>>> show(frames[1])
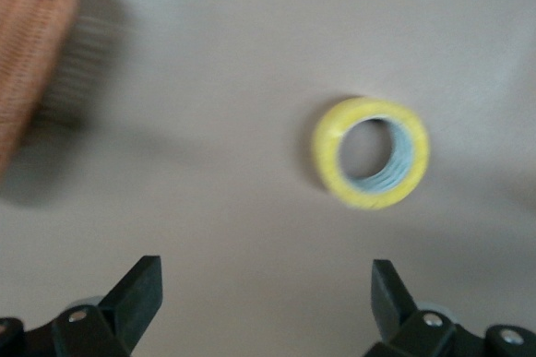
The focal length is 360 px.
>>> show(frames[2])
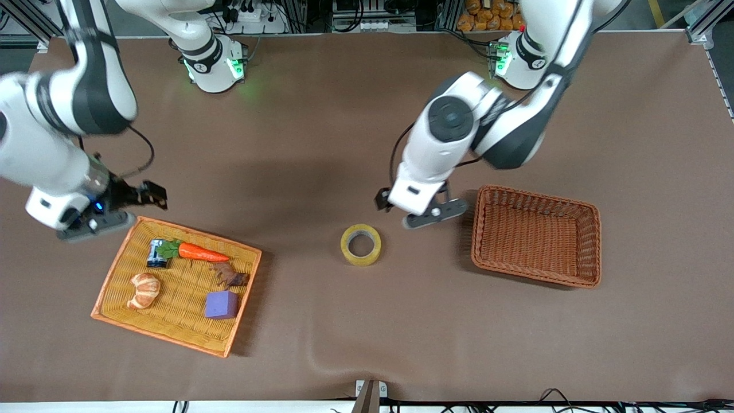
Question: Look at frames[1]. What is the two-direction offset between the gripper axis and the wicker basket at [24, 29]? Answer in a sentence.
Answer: Aligning the claw with the wicker basket at [24, 29] in the gripper frame takes 24.1 centimetres left and 15.5 centimetres up.

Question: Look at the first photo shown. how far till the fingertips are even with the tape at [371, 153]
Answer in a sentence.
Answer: Moving straight along its axis, the tool tip reaches the level of the tape at [371, 153] after 24.1 centimetres.

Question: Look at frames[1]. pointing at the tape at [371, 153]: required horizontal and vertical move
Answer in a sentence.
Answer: To aim the arm at the tape at [371, 153], jog it 10.1 centimetres right and 3.0 centimetres up.

